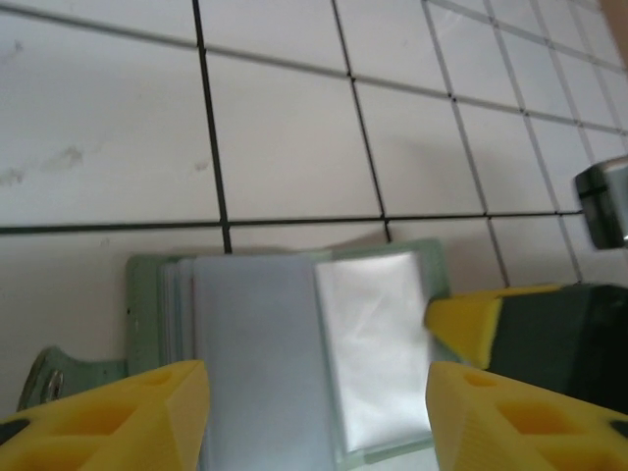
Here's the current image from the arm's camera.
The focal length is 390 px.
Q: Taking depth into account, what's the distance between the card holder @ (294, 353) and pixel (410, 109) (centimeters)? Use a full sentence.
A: As the crow flies, the card holder @ (294, 353) to pixel (410, 109) is 19.4 cm.
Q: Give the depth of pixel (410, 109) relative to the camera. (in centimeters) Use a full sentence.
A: Pixel (410, 109) is at a depth of 27.8 cm.
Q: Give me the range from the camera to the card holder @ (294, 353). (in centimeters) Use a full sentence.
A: The z-distance from the camera to the card holder @ (294, 353) is 17.4 cm.
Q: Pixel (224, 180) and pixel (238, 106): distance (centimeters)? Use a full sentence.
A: Pixel (238, 106) lies at a distance from pixel (224, 180) of about 4.5 cm.
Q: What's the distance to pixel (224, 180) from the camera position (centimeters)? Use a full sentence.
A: The camera is separated from pixel (224, 180) by 19.2 cm.
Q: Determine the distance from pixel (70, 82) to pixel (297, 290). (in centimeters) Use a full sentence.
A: Pixel (70, 82) and pixel (297, 290) are 13.8 cm apart.
